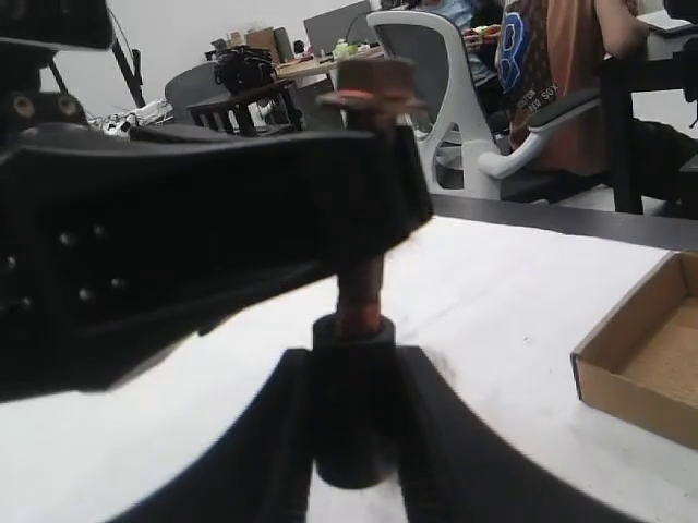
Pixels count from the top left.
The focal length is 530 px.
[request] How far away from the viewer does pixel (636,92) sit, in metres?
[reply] About 1.252 metres.
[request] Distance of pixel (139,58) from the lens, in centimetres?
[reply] That's 223.3 centimetres.
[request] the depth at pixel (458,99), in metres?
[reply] Somewhere near 1.479 metres.
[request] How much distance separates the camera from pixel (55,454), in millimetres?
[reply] Roughly 492 millimetres.
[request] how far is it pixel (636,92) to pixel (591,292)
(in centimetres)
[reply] Best guess: 97.2 centimetres.
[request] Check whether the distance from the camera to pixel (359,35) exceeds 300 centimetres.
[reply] Yes.
